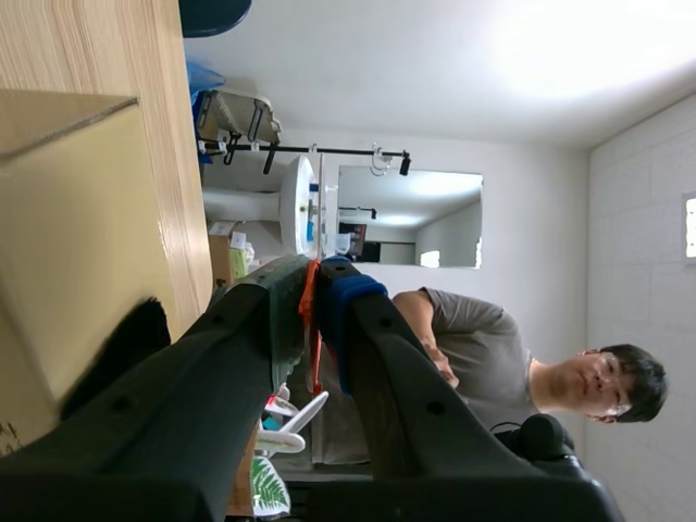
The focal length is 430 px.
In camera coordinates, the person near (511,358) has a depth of 1.1 m.
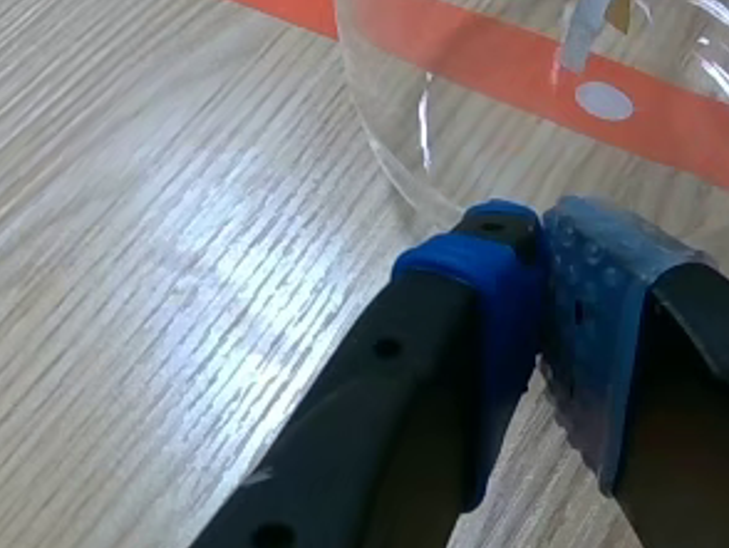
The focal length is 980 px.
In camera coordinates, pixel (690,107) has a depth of 0.2 m.
